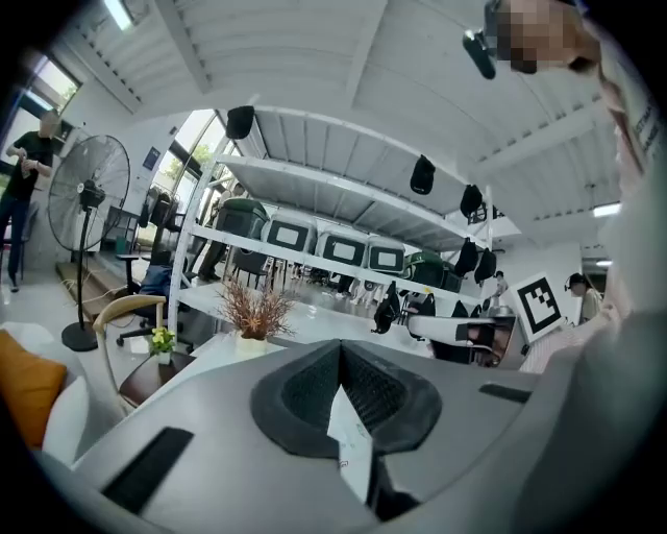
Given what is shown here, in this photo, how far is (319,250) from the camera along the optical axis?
88.6cm

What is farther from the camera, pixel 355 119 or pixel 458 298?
pixel 355 119

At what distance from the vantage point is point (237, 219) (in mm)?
822

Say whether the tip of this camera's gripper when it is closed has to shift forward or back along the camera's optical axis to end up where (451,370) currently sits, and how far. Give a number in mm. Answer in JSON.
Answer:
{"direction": "back", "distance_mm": 51}

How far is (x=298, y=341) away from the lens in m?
0.677

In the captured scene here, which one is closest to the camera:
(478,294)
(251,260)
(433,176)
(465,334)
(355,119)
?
(465,334)

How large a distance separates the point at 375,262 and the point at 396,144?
0.765m

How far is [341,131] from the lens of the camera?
32.89 inches

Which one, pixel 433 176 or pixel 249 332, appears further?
pixel 433 176

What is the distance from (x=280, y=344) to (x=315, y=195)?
0.895 m

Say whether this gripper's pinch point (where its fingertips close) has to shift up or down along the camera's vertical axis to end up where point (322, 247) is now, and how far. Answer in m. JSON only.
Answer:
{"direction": "up", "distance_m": 0.150}

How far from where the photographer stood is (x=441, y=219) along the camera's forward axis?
845 millimetres

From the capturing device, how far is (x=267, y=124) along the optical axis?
2.744 ft

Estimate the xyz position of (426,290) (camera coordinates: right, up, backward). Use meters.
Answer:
(0.507, -0.145, -0.807)

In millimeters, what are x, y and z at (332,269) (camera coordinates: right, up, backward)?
(-16, -23, -738)

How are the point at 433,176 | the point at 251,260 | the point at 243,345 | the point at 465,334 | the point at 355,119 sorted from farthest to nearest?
the point at 251,260, the point at 355,119, the point at 433,176, the point at 243,345, the point at 465,334

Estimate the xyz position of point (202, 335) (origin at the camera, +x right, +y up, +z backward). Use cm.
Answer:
(-109.8, -58.1, -99.7)

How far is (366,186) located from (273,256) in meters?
1.137

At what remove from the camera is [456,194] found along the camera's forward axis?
1.046 m

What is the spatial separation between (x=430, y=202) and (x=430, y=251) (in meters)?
0.497

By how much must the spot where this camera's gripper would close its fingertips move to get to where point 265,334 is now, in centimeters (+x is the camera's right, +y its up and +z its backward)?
(-22.4, -15.9, -32.2)

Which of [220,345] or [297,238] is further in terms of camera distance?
[297,238]

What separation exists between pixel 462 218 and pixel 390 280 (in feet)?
4.478

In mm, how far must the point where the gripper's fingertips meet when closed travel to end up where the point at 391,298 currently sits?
679

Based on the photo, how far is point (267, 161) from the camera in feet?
2.289

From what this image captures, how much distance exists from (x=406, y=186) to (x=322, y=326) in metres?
1.316

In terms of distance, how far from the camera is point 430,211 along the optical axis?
147.8cm
